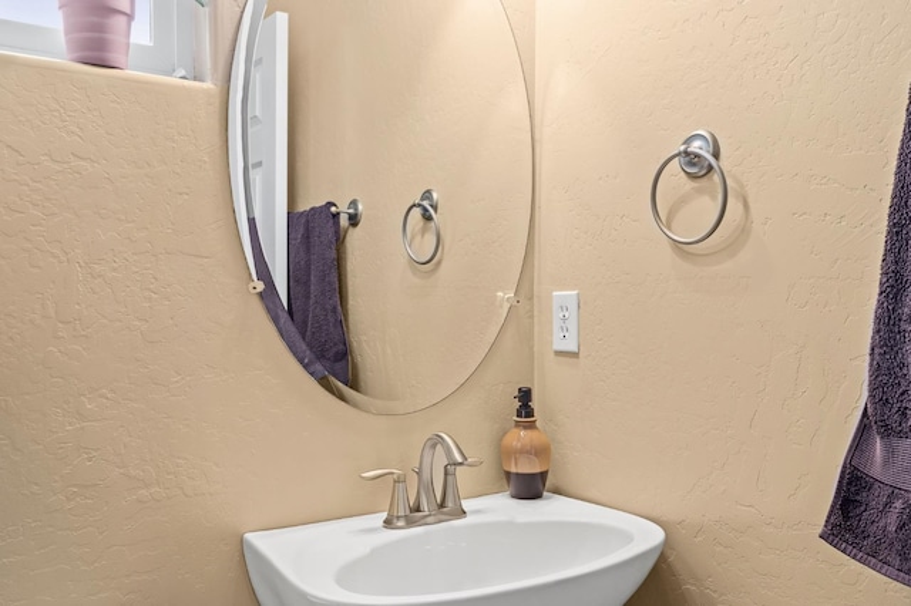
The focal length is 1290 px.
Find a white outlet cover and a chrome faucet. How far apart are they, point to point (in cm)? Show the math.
White outlet cover: at (565, 320), depth ≈ 237.0 cm
Chrome faucet: at (426, 487), depth ≈ 221.1 cm
Offset in the image plane ≈ 37.9 cm
Depth offset = 237.0 - 221.1 = 15.9 cm
Distance = √(offset in the image plane² + depth offset²) = √(37.9² + 15.9²) = 41.1 cm
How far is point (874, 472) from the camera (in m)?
1.793
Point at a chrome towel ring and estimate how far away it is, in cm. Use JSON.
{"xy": [693, 165], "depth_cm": 211.6}
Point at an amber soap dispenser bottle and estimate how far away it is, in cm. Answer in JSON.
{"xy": [525, 451], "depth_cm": 231.5}
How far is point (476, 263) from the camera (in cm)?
238.2
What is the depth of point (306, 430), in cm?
217.1
